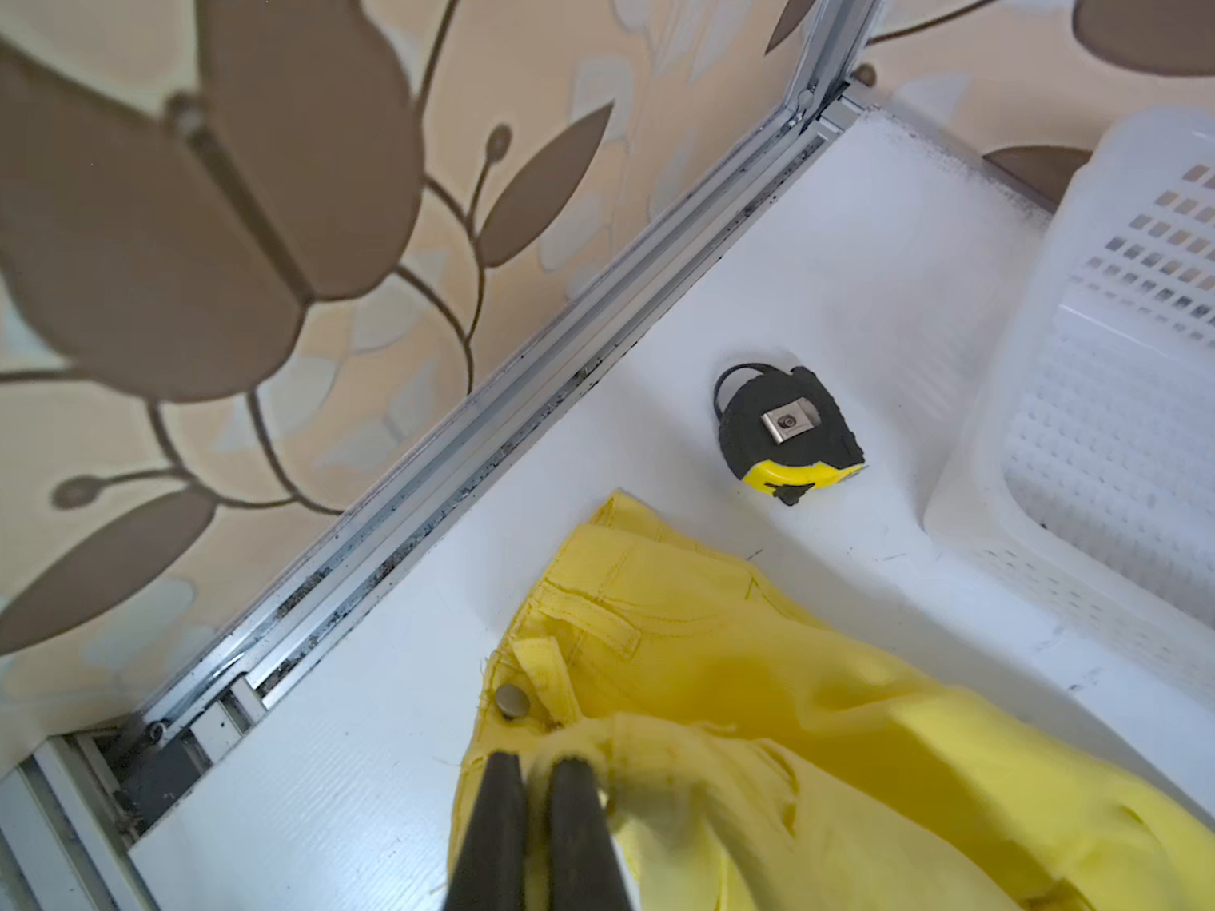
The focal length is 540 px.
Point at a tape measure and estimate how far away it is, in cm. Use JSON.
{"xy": [787, 441], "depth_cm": 30.9}
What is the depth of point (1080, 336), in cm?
35.8
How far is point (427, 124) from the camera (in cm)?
22.0
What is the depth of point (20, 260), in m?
0.15
